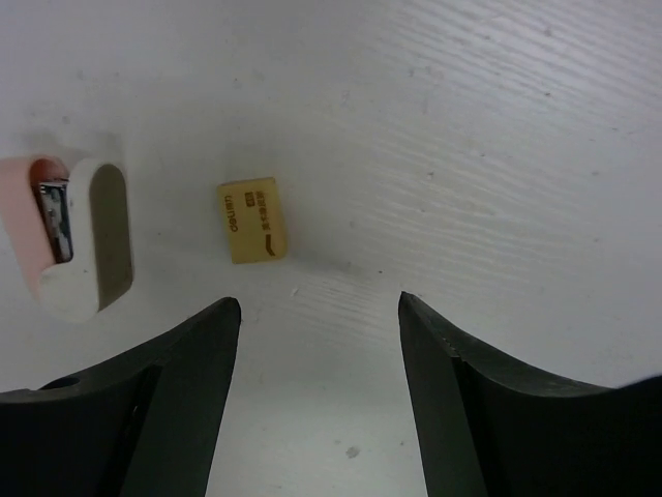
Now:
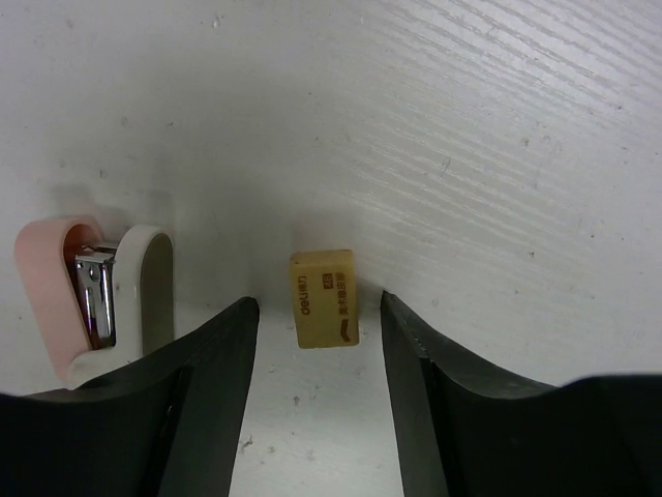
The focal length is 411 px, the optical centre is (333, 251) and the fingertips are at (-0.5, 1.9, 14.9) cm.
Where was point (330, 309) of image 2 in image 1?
[254, 225]
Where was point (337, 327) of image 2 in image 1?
[262, 242]
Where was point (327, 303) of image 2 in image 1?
[251, 219]
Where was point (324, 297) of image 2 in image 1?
[248, 214]
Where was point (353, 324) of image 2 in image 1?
[277, 240]
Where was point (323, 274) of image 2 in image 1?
[245, 193]
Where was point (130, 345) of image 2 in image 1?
[86, 256]
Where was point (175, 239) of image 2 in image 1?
[125, 173]
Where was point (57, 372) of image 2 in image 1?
[27, 285]
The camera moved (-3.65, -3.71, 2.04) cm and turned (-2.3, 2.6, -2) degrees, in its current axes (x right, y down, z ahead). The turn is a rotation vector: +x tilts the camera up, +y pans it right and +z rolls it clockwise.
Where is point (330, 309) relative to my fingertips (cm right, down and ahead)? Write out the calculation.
Match in image 1: (254, 225)
Lens distortion: small
With the camera's turn undone = (254, 225) rotated by (2.3, -2.6, 2) degrees = (235, 205)
Shift in y = 205 - 309 = -104 px
Pixels from centre = 205 - 251 = -46 px
Depth = (focal length * move down - pixels from centre * move ahead) / shift = (411 * (-3.71) - (-46) * 2.04) / (-104) = (-1524.81 - (-93.84)) / (-104) = -1430.97 / (-104) = 13.8 cm
Right of the camera = (x - centre x) * depth / focal length = (330 - 333) * 13.8 / 411 = -0.1 cm
Down from the camera = (y - centre y) * depth / focal length = (309 - 251) * 13.8 / 411 = 1.9 cm
Offset = (right, down, depth) - fingertips = (-0.1, 1.9, 13.8) - (-0.5, 1.9, 14.9) = (0.4, 0.0, -1.1) cm
Between the fingers? yes
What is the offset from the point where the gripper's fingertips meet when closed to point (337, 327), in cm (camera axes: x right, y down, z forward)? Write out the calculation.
Match in image 1: (262, 242)
Lens distortion: small
With the camera's turn undone = (262, 242) rotated by (2.3, -2.6, 2) degrees = (243, 222)
Shift in y = 222 - 327 = -105 px
Pixels from centre = 222 - 251 = -29 px
Depth = (focal length * move down - pixels from centre * move ahead) / shift = (411 * (-3.71) - (-29) * 2.04) / (-105) = (-1524.81 - (-59.16)) / (-105) = -1465.65 / (-105) = 14.0 cm
Right of the camera = (x - centre x) * depth / focal length = (337 - 333) * 14.0 / 411 = 0.1 cm
Down from the camera = (y - centre y) * depth / focal length = (327 - 251) * 14.0 / 411 = 2.6 cm
Offset = (right, down, depth) - fingertips = (0.1, 2.6, 14.0) - (-0.5, 1.9, 14.9) = (0.6, 0.7, -0.9) cm
Between the fingers? yes
